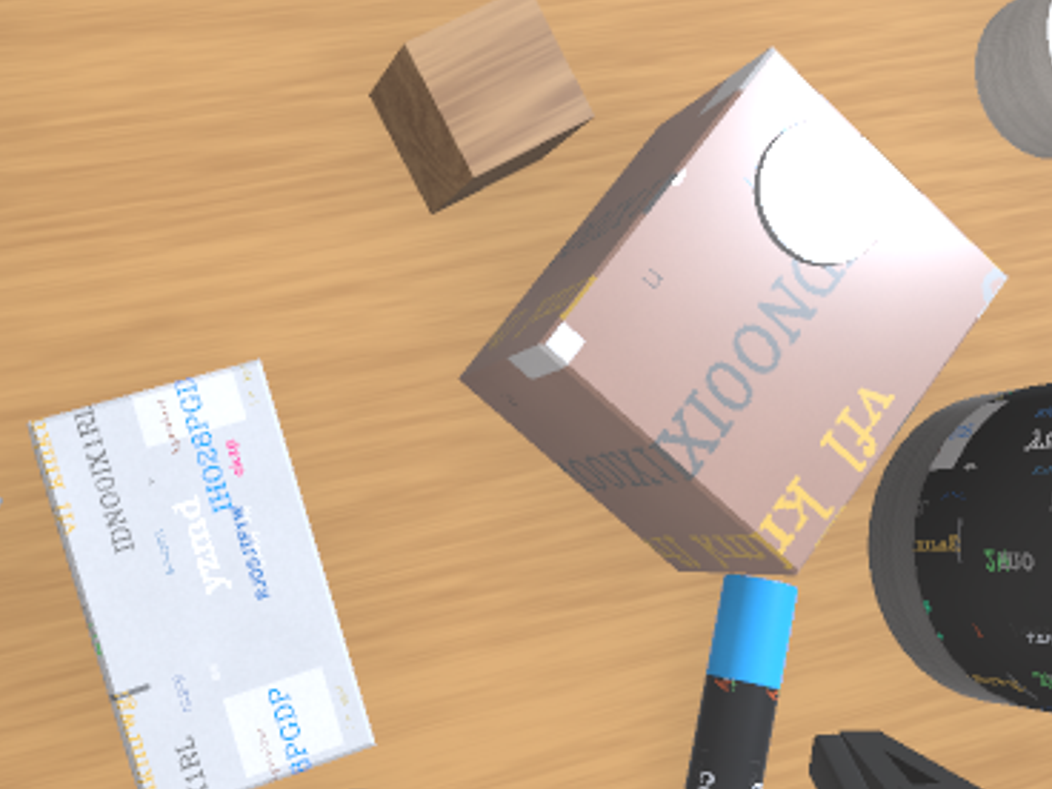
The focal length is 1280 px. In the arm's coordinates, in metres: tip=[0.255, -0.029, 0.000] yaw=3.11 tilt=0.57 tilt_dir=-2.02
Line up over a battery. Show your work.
Battery: pixel (738, 707)
Spot straight below the gripper: (176, 669)
Error right in the image ~ 0.112 m
Error up in the image ~ -0.017 m
Image right, in the arm's axes = (cos(yaw), sin(yaw)) = (cos(3.11), sin(3.11)) = (-1.000, 0.032)
Image up, in the arm's axes = (-sin(yaw), cos(yaw)) = (-0.032, -1.000)
Move = error right * image right + error up * image up = 0.112 * (-1.000, 0.032) + (-0.017) * (-0.032, -1.000) = (-0.111, 0.021) m
Target = tip + move = (0.255, -0.029) + (-0.111, 0.021) = (0.144, -0.008) m
Length of the move = sqrt((-0.111)**2 + 0.021**2) = 0.113 m
Already lined up (within 0.02 m)? 0.113 >= 0.02, so no
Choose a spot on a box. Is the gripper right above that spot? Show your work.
Box: pixel (201, 587)
Spot straight below the gripper: (176, 669)
Error right in the image ~ 0.005 m
Error up in the image ~ 0.011 m
Image right, in the arm's axes = (cos(yaw), sin(yaw)) = (cos(3.11), sin(3.11)) = (-1.000, 0.032)
Image up, in the arm's axes = (-sin(yaw), cos(yaw)) = (-0.032, -1.000)
Move = error right * image right + error up * image up = 0.005 * (-1.000, 0.032) + 0.011 * (-0.032, -1.000) = (-0.005, -0.011) m
Target = tip + move = (0.255, -0.029) + (-0.005, -0.011) = (0.250, -0.040) m
Length of the move = sqrt((-0.005)**2 + (-0.011)**2) = 0.012 m
Lined up (within 0.02 m)? 0.012 < 0.02, so yes
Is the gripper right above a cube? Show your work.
Cube: pixel (478, 98)
Spot straight below the gripper: (176, 669)
Error right in the image ~ 0.058 m
Error up in the image ~ 0.095 m
Image right, in the arm's axes = (cos(yaw), sin(yaw)) = (cos(3.11), sin(3.11)) = (-1.000, 0.032)
Image up, in the arm's axes = (-sin(yaw), cos(yaw)) = (-0.032, -1.000)
Move = error right * image right + error up * image up = 0.058 * (-1.000, 0.032) + 0.095 * (-0.032, -1.000) = (-0.061, -0.093) m
Target = tip + move = (0.255, -0.029) + (-0.061, -0.093) = (0.194, -0.122) m
Length of the move = sqrt((-0.061)**2 + (-0.093)**2) = 0.111 m
Lined up (within 0.02 m)? 0.111 >= 0.02, so no
